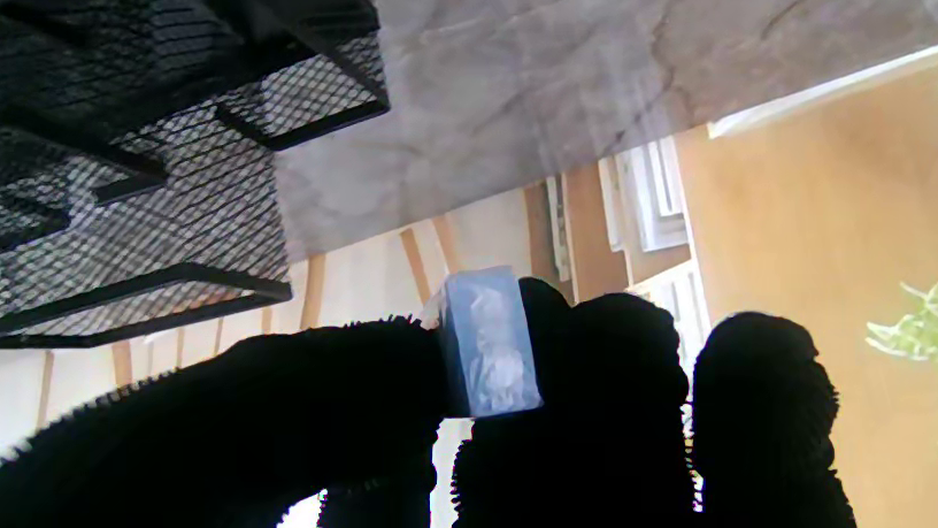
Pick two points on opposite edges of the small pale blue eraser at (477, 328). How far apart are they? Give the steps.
Physical size ~ 2.2 cm
Edges: (466, 272), (495, 415)
Size in the image = sqrt((495 - 466)**2 + (415 - 272)**2) = 146 px
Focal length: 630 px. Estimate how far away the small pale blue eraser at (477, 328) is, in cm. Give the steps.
Depth = focal length * physical size / size in the image = 630 * 2.2 / 146 = 9.5 cm
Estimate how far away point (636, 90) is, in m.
0.33
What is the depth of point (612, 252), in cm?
40.7
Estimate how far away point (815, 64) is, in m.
0.34
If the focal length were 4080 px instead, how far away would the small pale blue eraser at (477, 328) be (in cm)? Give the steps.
Depth = focal length * physical size / size in the image = 4080 * 2.2 / 146 = 61.5 cm
